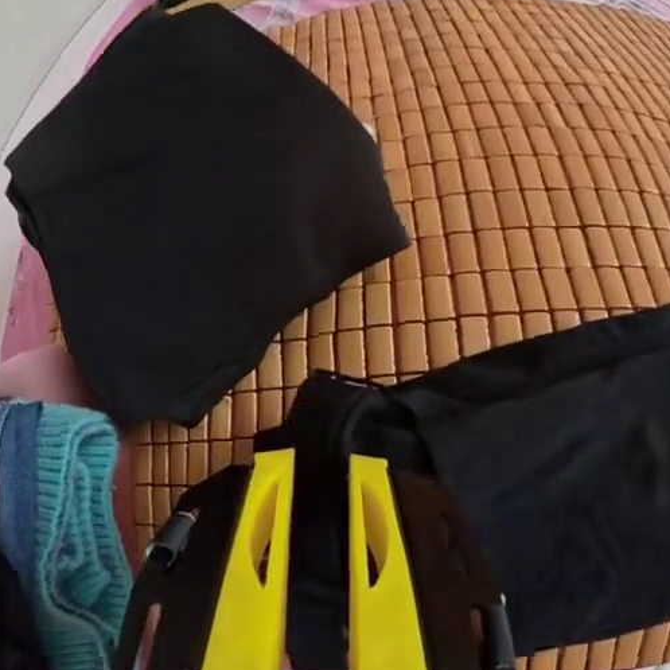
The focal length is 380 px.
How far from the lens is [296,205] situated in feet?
0.92

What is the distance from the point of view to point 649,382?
0.23 m

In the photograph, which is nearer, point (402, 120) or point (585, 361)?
point (585, 361)

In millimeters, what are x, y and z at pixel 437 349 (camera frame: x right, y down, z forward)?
(84, 9, 310)

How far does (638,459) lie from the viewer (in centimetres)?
21.7

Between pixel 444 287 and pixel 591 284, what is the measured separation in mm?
133

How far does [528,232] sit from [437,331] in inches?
5.33

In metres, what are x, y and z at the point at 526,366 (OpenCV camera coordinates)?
(0.146, 0.017, 0.272)

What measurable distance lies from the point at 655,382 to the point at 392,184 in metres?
0.30

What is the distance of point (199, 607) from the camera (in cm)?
5.9

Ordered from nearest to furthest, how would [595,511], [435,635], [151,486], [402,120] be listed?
[435,635], [595,511], [151,486], [402,120]

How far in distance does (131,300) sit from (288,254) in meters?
0.12

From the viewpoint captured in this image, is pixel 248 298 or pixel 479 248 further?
pixel 479 248

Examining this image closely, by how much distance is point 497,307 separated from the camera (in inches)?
12.30

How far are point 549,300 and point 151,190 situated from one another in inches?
13.10

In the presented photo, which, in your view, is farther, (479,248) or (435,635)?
(479,248)

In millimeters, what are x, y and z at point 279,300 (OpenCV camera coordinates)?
(-41, -27, 288)

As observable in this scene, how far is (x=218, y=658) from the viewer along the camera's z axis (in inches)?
1.92

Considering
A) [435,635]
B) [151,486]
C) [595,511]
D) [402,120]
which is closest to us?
[435,635]

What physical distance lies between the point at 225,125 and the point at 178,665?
0.33 meters

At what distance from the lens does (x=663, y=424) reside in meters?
0.22

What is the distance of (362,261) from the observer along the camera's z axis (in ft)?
1.00

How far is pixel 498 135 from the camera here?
1.252 feet
